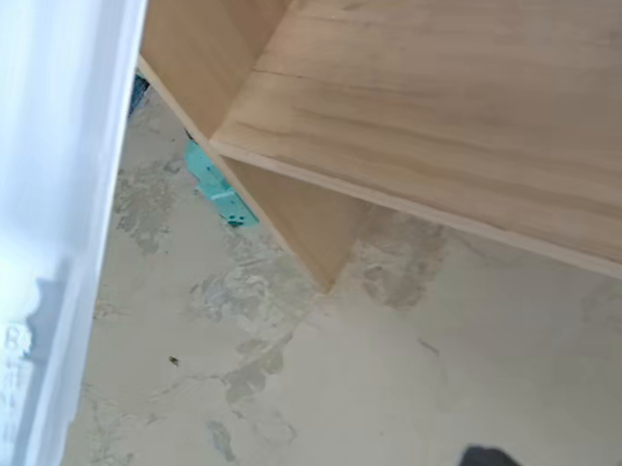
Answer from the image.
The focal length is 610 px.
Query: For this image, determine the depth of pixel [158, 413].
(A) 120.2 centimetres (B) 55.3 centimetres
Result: B
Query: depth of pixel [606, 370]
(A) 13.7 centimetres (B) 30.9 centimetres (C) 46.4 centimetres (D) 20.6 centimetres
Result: C
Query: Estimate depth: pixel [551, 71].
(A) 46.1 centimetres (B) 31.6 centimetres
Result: B
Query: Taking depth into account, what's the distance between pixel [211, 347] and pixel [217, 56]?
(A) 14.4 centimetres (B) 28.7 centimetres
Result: B
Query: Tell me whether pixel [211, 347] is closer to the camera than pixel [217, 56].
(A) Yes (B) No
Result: B
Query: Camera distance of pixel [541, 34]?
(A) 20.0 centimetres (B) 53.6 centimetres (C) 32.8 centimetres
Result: C
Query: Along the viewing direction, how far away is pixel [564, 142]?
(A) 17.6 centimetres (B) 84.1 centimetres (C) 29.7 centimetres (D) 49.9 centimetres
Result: C
